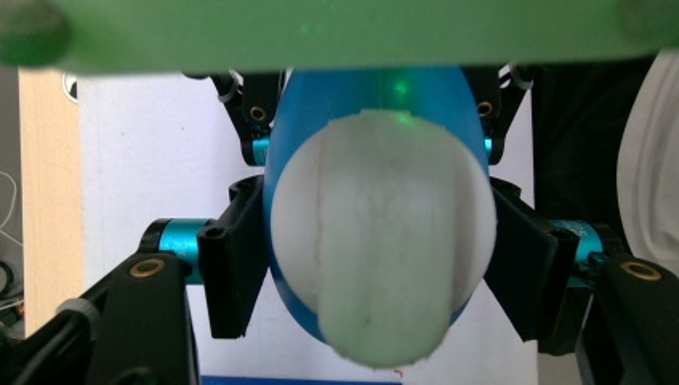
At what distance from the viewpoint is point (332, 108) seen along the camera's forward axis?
0.075 meters

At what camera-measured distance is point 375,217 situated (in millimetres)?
57

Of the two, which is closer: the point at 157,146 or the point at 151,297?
the point at 151,297

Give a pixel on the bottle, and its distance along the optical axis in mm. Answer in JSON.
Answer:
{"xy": [447, 103], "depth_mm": 76}

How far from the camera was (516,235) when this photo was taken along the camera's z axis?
8.4cm

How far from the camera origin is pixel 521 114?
368mm

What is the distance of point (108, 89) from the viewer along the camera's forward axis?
395 mm

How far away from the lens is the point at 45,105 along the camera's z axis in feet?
1.387

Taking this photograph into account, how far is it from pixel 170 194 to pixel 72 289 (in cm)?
17.8

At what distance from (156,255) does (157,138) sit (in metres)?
0.368

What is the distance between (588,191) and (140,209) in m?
0.490

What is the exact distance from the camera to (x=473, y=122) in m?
0.080

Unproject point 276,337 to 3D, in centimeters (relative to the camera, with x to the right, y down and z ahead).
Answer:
(-7.0, 16.0, 38.3)

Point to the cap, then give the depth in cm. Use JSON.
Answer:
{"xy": [381, 241], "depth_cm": 5.7}

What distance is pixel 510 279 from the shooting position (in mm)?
87

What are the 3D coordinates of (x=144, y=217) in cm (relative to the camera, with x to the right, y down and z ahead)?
(-22.1, 2.8, 39.2)

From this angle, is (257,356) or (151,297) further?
(257,356)

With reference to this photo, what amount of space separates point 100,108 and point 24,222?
0.579ft

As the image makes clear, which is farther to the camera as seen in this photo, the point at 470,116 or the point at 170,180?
the point at 170,180
